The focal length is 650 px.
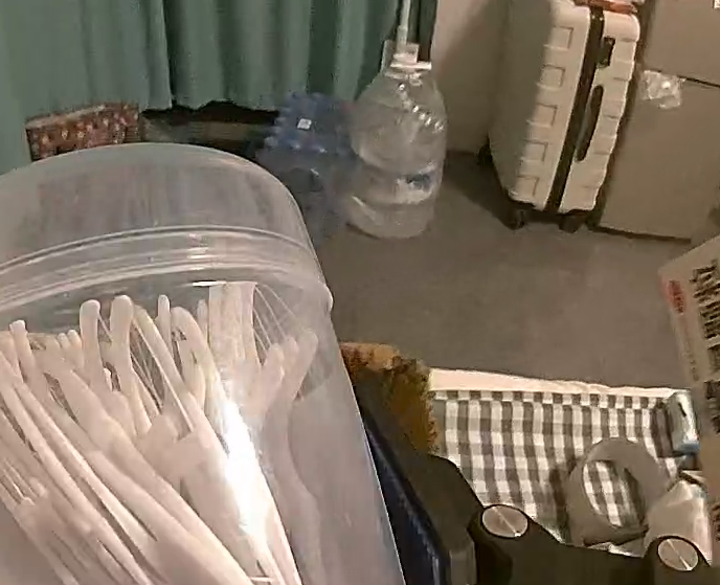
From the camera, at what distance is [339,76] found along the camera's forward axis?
185.9 cm

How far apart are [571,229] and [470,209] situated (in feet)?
0.983

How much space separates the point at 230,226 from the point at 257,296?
0.039ft

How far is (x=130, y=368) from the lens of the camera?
78 millimetres

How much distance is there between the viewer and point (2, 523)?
0.070 metres

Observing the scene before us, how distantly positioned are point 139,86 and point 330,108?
0.616 m

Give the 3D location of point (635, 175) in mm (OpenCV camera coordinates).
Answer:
(759, -282, 1602)

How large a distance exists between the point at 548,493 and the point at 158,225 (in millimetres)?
402

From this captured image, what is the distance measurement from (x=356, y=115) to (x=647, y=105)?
752mm

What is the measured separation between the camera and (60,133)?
1.329 meters

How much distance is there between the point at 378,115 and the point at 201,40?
0.724 metres

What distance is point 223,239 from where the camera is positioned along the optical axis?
93 mm

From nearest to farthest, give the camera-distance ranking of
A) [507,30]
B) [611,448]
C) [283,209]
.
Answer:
[283,209] → [611,448] → [507,30]

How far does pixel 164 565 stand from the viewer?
6.9cm

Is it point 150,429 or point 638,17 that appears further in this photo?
point 638,17

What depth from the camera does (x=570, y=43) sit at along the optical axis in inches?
54.13

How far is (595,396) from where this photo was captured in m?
0.478

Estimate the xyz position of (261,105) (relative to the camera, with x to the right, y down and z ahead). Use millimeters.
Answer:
(-297, -585, 1946)

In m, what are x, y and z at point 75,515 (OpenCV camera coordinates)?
(-0.033, 0.028, 0.070)

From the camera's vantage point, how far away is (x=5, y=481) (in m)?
0.072

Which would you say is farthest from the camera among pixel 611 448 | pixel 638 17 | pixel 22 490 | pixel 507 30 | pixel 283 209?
pixel 507 30

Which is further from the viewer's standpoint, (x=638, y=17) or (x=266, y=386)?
(x=638, y=17)
